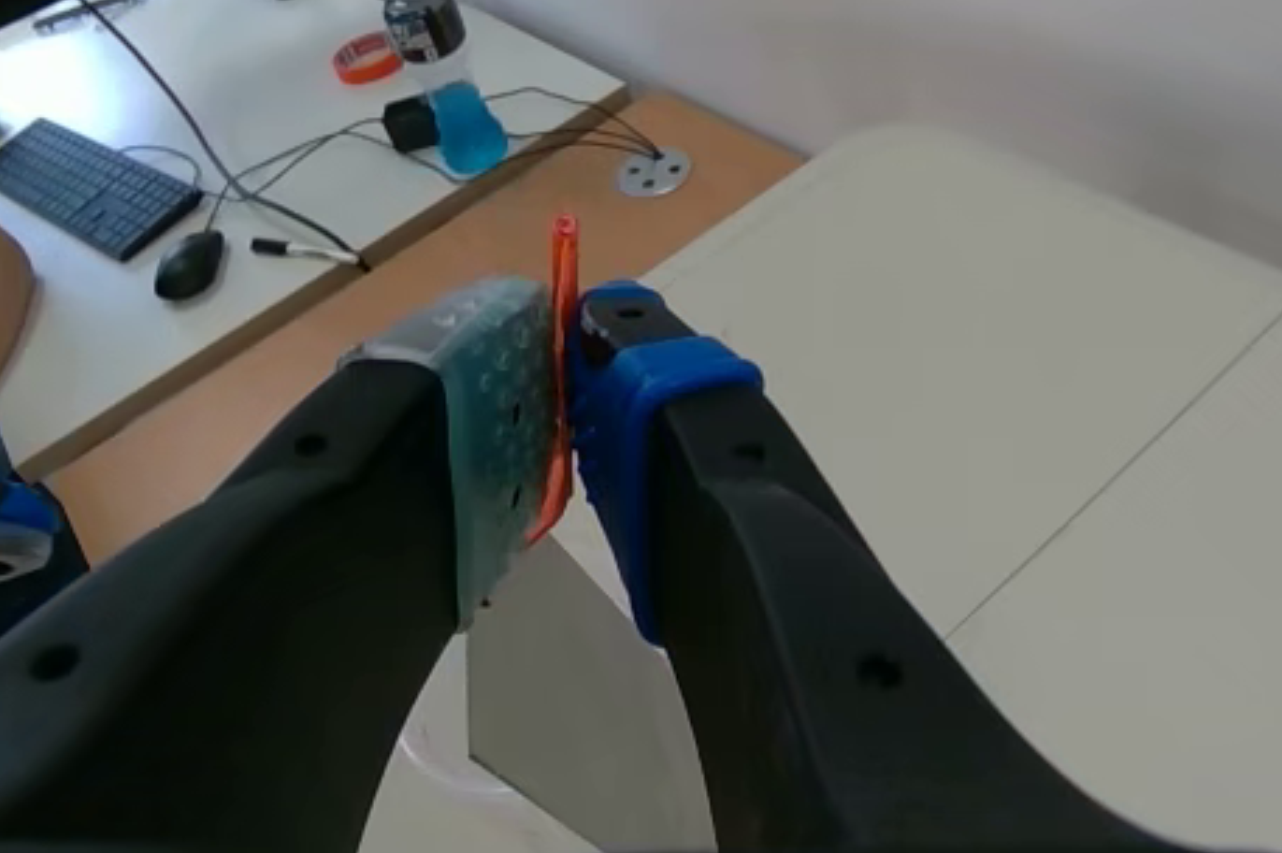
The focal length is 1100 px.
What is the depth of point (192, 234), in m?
1.131
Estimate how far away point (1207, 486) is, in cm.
46.3
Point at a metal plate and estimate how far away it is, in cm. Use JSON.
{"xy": [643, 178], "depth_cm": 108.5}
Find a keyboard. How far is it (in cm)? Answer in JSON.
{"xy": [77, 183], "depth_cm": 129.0}
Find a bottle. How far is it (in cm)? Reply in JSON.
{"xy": [424, 23], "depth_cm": 103.1}
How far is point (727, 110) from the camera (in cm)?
112.5
